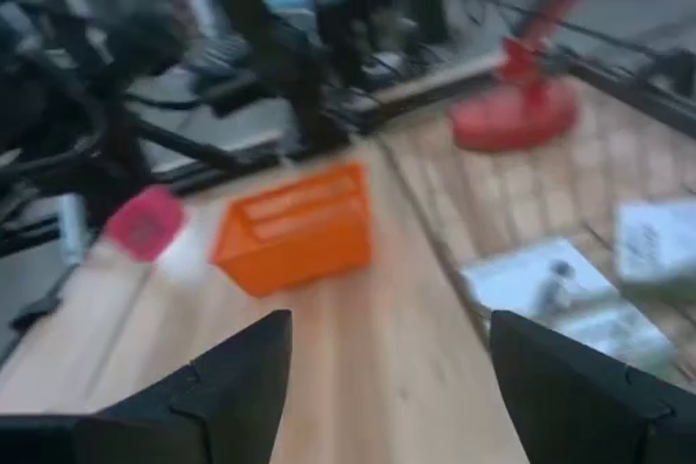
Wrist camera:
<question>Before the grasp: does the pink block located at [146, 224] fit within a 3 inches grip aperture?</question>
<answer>Yes</answer>
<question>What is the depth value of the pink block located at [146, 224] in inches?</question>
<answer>10.3</answer>
